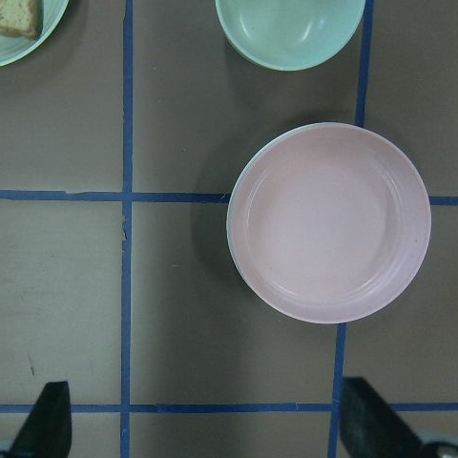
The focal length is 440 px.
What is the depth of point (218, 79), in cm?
45.4
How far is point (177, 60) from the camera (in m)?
0.450
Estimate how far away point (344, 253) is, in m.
0.477
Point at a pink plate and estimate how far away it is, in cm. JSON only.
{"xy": [329, 215], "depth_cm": 47.1}
